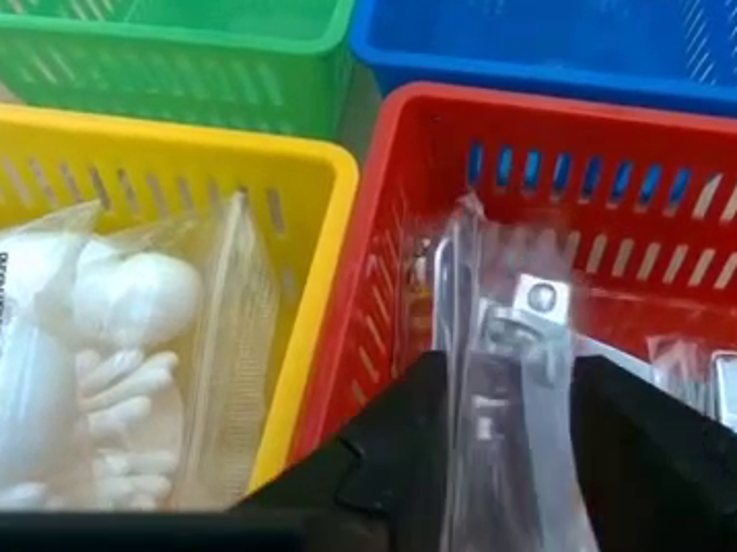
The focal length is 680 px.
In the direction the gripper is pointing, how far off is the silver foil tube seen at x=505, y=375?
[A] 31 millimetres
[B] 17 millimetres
[A] 31 millimetres

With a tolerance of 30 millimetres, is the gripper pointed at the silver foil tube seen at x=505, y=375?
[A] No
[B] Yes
[B] Yes

